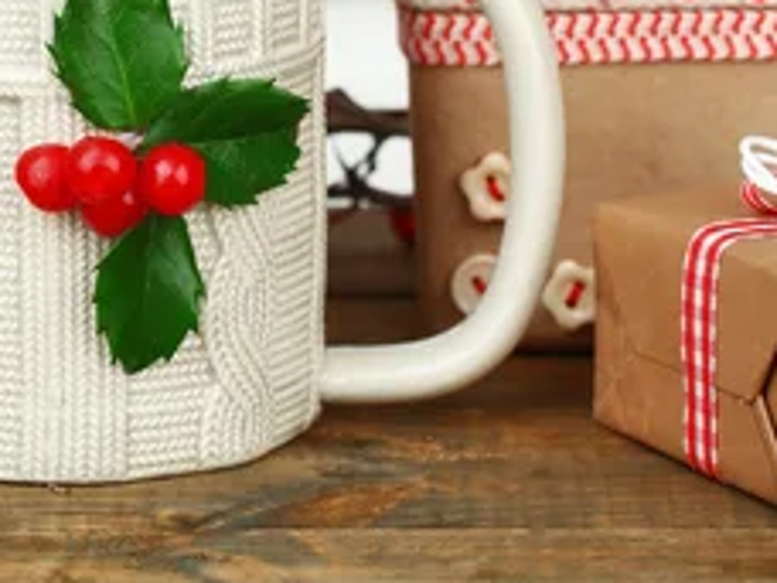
From the lens, the mug handle at <526, 158> is about 70.4 centimetres away.
Point <458, 168> is at a depth of 75.2 centimetres.
The distance between the camera and the green leaf at <236, 134> comes out to 68.7 centimetres.
Measured from the camera, point <110, 189> is 67.1 centimetres away.
Point <182, 400> sits 69.1 centimetres from the camera.
The estimated depth of point <131, 165> from the camera is 67.4 centimetres.
